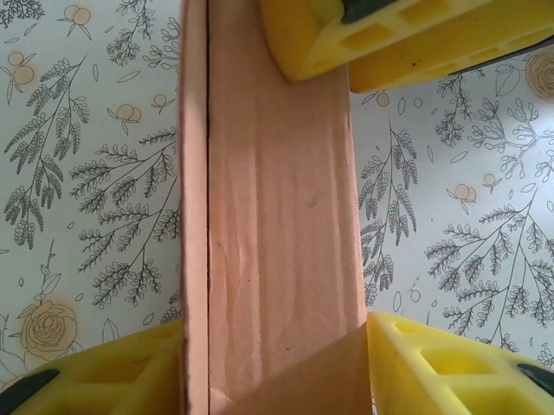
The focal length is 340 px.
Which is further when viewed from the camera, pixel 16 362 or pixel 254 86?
pixel 16 362

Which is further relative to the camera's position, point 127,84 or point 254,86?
point 127,84

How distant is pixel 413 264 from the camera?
7.54 inches

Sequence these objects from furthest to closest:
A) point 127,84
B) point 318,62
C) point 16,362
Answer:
point 127,84
point 16,362
point 318,62

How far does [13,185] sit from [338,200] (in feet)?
0.595

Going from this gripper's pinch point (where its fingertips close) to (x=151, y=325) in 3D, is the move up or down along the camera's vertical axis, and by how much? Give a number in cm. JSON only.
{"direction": "down", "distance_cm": 2.6}

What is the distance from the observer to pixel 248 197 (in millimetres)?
83

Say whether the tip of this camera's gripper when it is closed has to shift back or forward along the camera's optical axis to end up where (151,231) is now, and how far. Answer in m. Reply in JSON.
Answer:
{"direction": "forward", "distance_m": 0.087}

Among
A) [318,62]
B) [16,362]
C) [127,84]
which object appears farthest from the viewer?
[127,84]

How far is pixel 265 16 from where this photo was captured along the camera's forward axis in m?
0.079

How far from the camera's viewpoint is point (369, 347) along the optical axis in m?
0.091

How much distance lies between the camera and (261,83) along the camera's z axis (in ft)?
0.280

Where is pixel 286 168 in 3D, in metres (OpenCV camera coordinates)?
(0.002, -0.010, 0.086)

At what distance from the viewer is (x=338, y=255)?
0.277ft

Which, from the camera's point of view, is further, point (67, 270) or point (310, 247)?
point (67, 270)

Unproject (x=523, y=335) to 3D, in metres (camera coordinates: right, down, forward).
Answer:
(0.139, 0.073, 0.190)

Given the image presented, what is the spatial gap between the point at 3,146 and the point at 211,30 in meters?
0.163

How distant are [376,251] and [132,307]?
0.135 meters

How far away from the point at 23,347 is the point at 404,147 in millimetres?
231

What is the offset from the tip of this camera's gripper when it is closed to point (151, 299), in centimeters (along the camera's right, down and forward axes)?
(-6.9, 1.3, 8.1)

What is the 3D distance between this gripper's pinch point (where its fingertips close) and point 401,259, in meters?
0.118

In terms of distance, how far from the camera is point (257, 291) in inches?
3.19

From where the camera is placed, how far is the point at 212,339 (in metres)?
0.078

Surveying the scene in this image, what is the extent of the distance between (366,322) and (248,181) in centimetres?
4.9

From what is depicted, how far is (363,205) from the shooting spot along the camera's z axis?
194 mm

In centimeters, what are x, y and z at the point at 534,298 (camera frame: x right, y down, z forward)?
(14.9, 5.3, 19.5)
